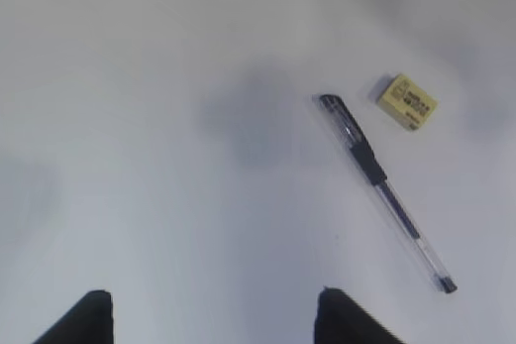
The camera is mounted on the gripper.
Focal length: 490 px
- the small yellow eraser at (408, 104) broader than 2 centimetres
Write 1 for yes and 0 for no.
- 1
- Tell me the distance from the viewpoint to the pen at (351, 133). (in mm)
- Somewhere near 319 millimetres.
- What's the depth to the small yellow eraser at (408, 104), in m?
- 0.319 metres or so.
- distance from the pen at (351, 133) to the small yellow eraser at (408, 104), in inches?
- Roughly 1.6 inches in a straight line.
